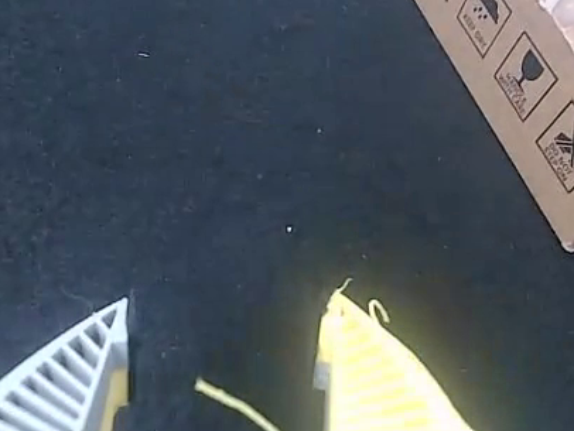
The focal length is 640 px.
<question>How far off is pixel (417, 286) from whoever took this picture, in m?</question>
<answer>Depth: 0.226 m.</answer>
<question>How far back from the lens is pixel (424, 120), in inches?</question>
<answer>Approximately 10.5 in.</answer>
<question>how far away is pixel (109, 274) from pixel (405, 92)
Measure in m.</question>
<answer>Estimated: 0.144 m.</answer>
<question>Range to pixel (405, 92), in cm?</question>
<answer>27.4 cm or so.</answer>
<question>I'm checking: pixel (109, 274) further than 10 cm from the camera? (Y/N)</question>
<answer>Y</answer>
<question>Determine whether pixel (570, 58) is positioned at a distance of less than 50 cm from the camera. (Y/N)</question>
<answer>Y</answer>
